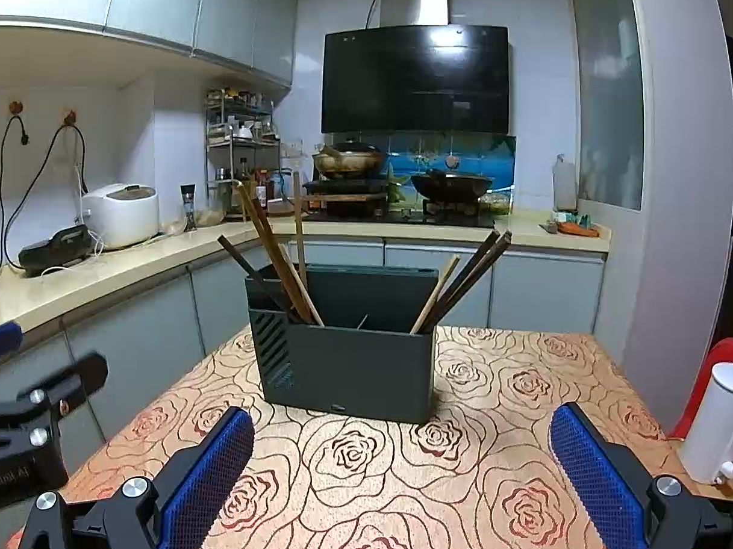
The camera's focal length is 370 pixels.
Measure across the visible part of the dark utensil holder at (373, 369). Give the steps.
Actual size ≈ 17.3 cm
Edge pixels: (336, 412), (342, 266)
Apparent size = √((342 − 336)² + (412 − 266)²) = 146 px
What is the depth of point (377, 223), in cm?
128.6
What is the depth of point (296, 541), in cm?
25.0
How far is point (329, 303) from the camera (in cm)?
42.2
